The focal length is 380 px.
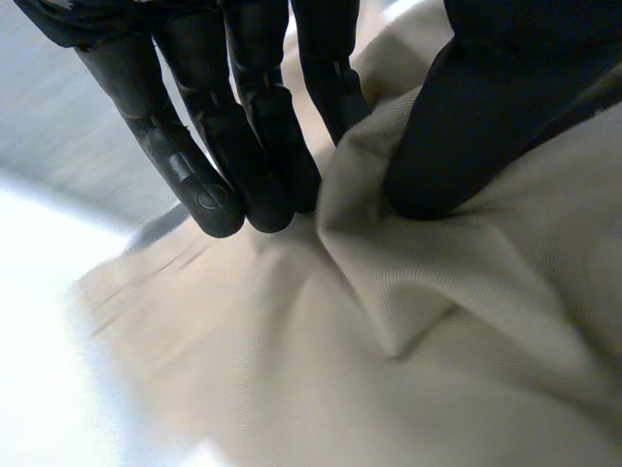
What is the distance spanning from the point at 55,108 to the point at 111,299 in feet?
0.975

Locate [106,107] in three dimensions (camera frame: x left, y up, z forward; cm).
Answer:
(25.9, 16.3, 47.7)

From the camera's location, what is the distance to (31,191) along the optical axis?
448 mm

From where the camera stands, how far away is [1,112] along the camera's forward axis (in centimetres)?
43.8

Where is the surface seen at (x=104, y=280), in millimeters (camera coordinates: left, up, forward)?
(175, -37, 320)

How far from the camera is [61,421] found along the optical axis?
0.886 feet

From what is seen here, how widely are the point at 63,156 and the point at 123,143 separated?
0.073m

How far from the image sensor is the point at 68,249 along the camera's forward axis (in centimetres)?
37.6

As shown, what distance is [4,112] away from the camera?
1.440ft

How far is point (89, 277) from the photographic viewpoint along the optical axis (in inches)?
12.82

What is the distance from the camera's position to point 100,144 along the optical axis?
49.1 cm

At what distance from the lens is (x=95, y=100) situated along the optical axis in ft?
1.539

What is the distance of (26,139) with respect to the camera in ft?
1.501

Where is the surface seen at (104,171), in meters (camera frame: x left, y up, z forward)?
(0.277, 0.087, 0.506)

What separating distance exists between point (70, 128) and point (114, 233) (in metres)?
0.141

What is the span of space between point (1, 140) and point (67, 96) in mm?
92
